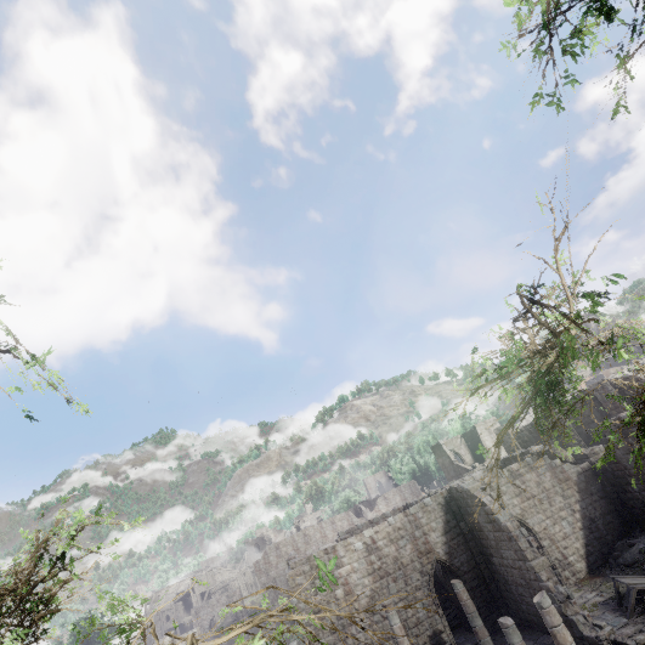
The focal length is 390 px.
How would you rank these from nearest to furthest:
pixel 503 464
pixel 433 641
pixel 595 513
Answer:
pixel 433 641
pixel 595 513
pixel 503 464

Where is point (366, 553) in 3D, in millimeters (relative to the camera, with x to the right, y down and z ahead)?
(2413, 12808, 20991)

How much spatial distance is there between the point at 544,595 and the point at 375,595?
34.6ft

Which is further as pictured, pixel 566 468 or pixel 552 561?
pixel 566 468

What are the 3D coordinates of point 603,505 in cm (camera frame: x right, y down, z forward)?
(1694, 1120, 2323)

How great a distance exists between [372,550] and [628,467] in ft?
50.5

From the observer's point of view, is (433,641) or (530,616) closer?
(530,616)

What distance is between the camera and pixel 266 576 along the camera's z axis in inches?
2419

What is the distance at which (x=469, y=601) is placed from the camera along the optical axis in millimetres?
17686

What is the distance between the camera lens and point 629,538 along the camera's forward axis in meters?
21.4

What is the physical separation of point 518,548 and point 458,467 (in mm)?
27319

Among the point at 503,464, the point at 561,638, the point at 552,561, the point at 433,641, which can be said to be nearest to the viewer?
the point at 561,638

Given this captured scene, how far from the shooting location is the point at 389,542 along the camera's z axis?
841 inches

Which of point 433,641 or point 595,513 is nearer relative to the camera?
point 433,641

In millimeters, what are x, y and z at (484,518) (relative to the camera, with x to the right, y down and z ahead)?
(8275, 10118, 19637)

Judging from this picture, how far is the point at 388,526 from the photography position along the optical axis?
21.8m

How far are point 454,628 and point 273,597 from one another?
46.3 m

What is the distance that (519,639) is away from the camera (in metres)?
14.3

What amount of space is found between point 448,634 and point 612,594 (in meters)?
8.06

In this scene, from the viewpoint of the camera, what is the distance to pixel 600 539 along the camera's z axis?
22315 millimetres

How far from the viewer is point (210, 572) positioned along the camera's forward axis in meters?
73.1

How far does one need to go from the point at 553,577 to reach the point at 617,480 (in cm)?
1019

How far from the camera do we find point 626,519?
2274 centimetres
